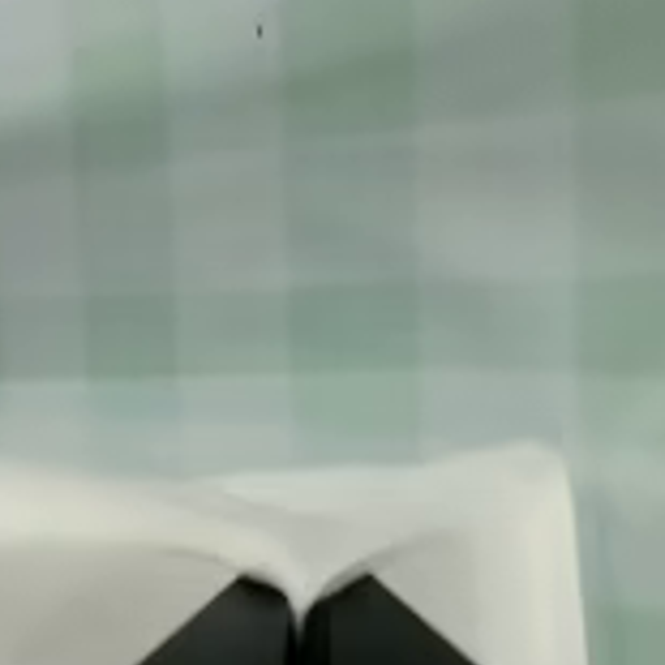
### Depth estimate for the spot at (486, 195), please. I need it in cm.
Somewhere near 23.4 cm.

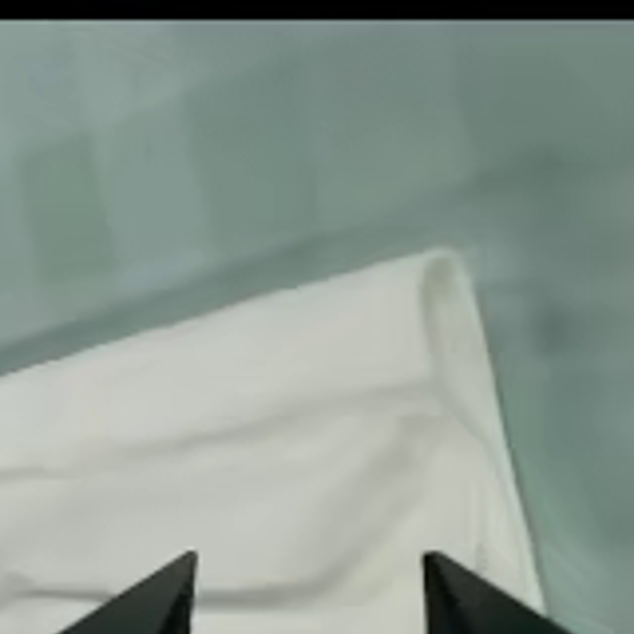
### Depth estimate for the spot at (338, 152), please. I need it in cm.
Somewhere near 22.1 cm.

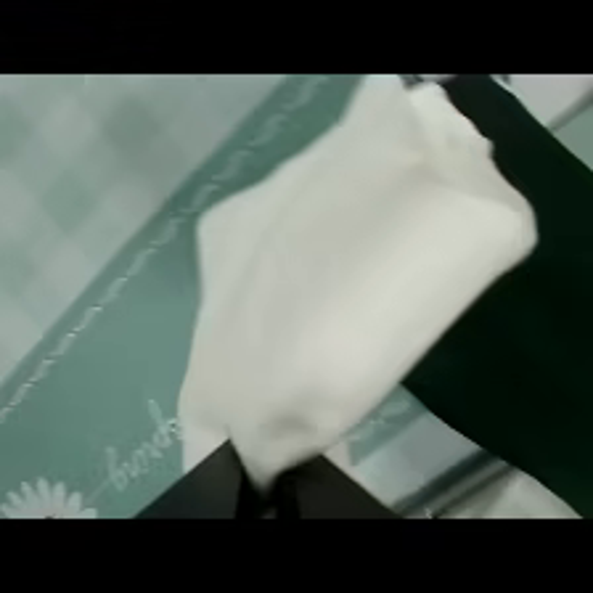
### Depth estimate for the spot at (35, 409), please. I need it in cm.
Somewhere near 57.9 cm.

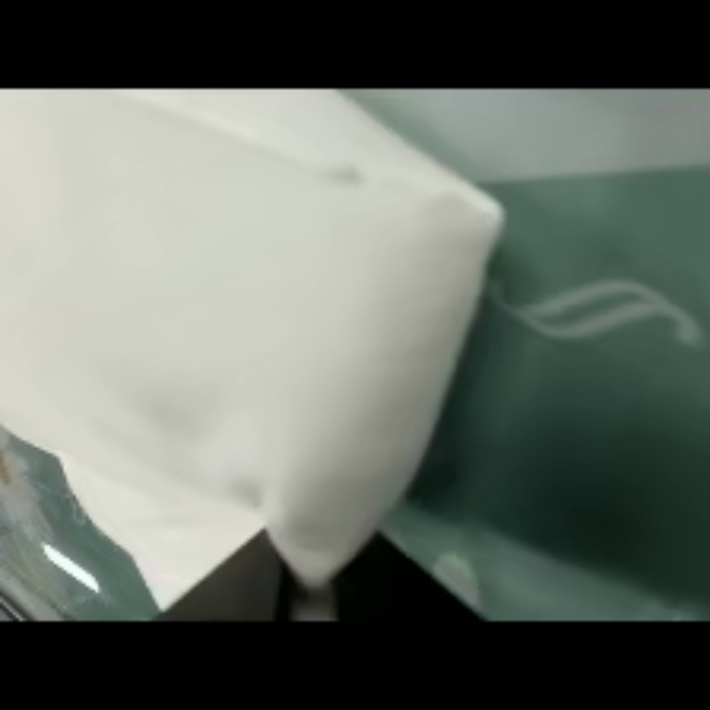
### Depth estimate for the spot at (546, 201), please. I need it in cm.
Somewhere near 10.4 cm.

